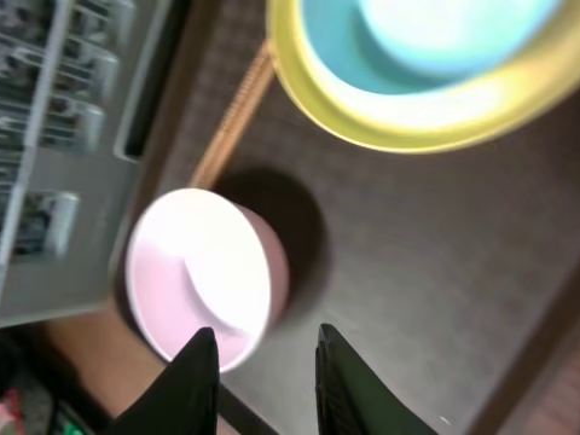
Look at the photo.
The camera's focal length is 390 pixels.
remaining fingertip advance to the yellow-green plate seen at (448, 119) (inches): 6
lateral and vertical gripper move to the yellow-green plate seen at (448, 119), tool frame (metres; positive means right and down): (+0.10, -0.03)
